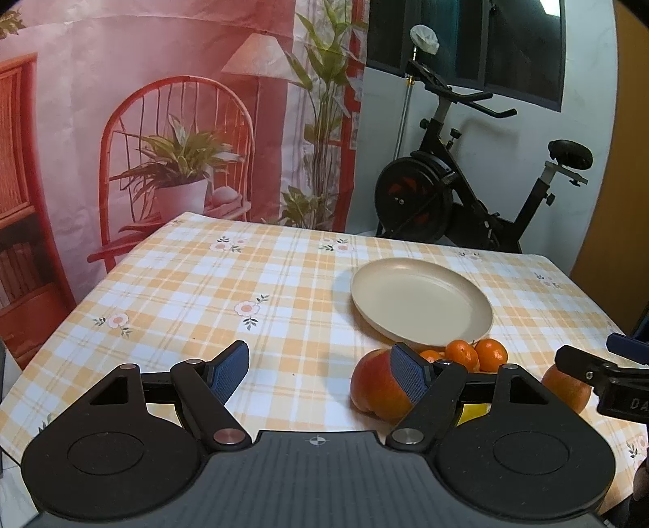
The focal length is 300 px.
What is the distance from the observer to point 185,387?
80mm

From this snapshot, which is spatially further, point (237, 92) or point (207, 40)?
point (237, 92)

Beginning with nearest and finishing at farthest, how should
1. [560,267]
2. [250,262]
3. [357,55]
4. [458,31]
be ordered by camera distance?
[250,262] < [357,55] < [560,267] < [458,31]

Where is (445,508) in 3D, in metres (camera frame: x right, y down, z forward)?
(0.022, 0.040, 0.037)

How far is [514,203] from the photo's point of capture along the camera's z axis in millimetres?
1267

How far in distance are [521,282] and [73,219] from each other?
86.9 cm

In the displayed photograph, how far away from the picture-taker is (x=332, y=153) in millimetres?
997

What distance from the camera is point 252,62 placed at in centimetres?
60.6

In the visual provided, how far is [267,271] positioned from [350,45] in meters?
0.885

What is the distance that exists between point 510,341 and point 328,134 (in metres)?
0.854

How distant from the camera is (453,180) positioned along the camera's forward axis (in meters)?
1.243

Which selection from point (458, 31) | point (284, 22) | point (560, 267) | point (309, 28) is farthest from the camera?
point (458, 31)

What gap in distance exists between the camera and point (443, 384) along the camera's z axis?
0.267 feet

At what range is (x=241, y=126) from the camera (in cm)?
68.1

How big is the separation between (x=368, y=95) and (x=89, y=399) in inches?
67.45

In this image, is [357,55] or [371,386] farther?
[357,55]

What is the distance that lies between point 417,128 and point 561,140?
96.3 centimetres

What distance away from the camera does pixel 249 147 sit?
730mm

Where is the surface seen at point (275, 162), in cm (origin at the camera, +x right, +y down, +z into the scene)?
(-12.1, -32.3, 82.9)

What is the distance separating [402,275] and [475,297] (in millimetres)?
116

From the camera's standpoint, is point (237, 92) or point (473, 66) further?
point (473, 66)

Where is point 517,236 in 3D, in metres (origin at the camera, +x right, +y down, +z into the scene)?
(0.856, -0.164, 1.087)

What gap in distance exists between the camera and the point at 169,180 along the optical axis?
0.594m
